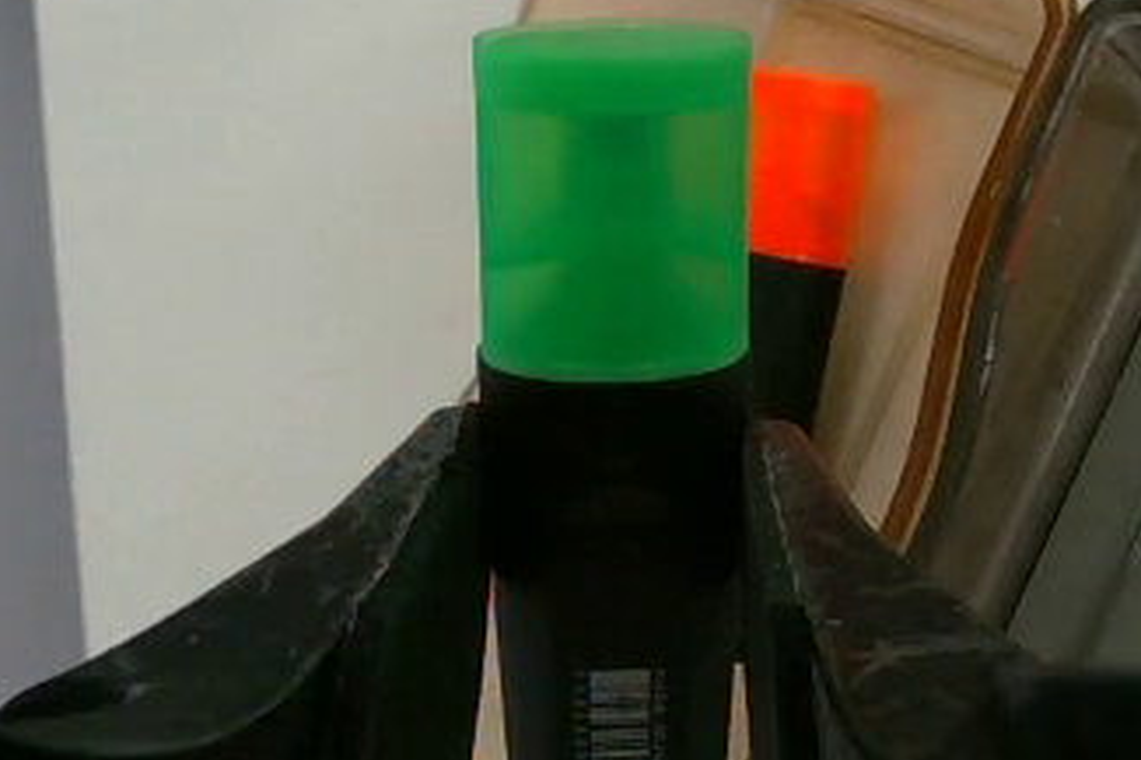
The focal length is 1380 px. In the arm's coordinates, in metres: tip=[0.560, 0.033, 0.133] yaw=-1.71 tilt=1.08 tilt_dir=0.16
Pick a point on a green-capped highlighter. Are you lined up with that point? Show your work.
Green-capped highlighter: pixel (614, 124)
Where the gripper would land if lowered vertically: (621, 451)
Error right in the image: about 0.015 m
Error up in the image: about 0.029 m
Image right, in the arm's axes = (cos(yaw), sin(yaw)) = (cos(-1.71), sin(-1.71)) = (-0.139, -0.990)
Image up, in the arm's axes = (-sin(yaw), cos(yaw)) = (0.990, -0.139)
Move = error right * image right + error up * image up = 0.015 * (-0.139, -0.990) + 0.029 * (0.990, -0.139) = (0.027, -0.019) m
Goal = tip + move = (0.560, 0.033) + (0.027, -0.019) = (0.587, 0.014) m
Distance to move = sqrt(0.027^2 + (-0.019)^2) = 0.033 m
Lined up (within 0.02 m)? 0.033 >= 0.02, so no
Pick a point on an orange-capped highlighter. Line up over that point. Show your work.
Orange-capped highlighter: pixel (810, 117)
Where the gripper would land if lowered vertically: (621, 451)
Error right in the image: about -0.014 m (measured in the arm's xy plane; from this camera angle, the point appears right of the landing spot)
Error up in the image: about 0.059 m
Image right, in the arm's axes = (cos(yaw), sin(yaw)) = (cos(-1.71), sin(-1.71)) = (-0.139, -0.990)
Image up, in the arm's axes = (-sin(yaw), cos(yaw)) = (0.990, -0.139)
Move = error right * image right + error up * image up = -0.014 * (-0.139, -0.990) + 0.059 * (0.990, -0.139) = (0.060, 0.006) m
Goal = tip + move = (0.560, 0.033) + (0.060, 0.006) = (0.620, 0.039) m
Distance to move = sqrt(0.060^2 + 0.006^2) = 0.060 m
Lined up before moving (within 0.02 m)? 0.060 >= 0.02, so no
